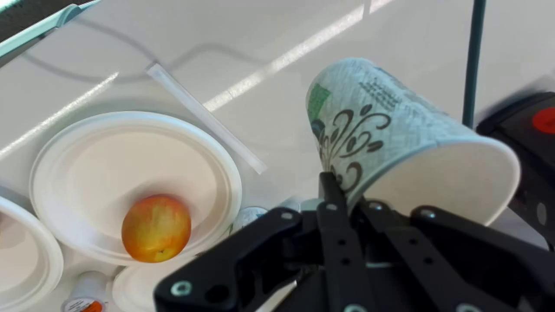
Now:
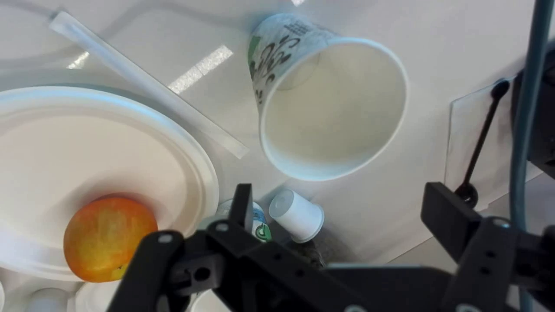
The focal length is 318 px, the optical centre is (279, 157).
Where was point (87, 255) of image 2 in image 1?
[142, 237]
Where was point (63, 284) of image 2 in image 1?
[106, 268]
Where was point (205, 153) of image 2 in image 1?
[235, 167]
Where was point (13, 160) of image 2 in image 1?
[97, 161]
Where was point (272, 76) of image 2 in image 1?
moved
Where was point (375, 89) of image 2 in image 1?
hidden
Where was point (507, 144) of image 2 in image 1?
hidden
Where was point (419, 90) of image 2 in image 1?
hidden
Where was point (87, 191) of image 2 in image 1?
[142, 190]
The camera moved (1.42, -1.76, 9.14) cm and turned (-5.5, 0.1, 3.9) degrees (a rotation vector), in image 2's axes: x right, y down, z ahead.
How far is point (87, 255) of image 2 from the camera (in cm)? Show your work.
Same point in image 1: (142, 237)
Lens distortion: small
With the camera's turn undone = (142, 237) rotated by (5.5, -0.1, -3.9) degrees = (149, 214)
Disparity in x = 149 − 87 = 62 px
Pixels from centre = 149 − 279 = -130 px
Depth = (focal length × move right − pixels from centre × move ahead) ÷ disparity = (318 × 1.42 − (-130) × 9.14) ÷ 62 = (451.56 − (-1188.2)) ÷ 62 = 1639.76 ÷ 62 = 26.4 cm
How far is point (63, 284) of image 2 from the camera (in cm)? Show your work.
Same point in image 1: (106, 268)
Lens distortion: small
With the camera's turn undone = (106, 268) rotated by (5.5, -0.1, -3.9) degrees = (117, 246)
Disparity in x = 117 − 63 = 54 px
Pixels from centre = 117 − 279 = -162 px
Depth = (focal length × move right − pixels from centre × move ahead) ÷ disparity = (318 × 1.42 − (-162) × 9.14) ÷ 54 = (451.56 − (-1480.68)) ÷ 54 = 1932.24 ÷ 54 = 35.8 cm
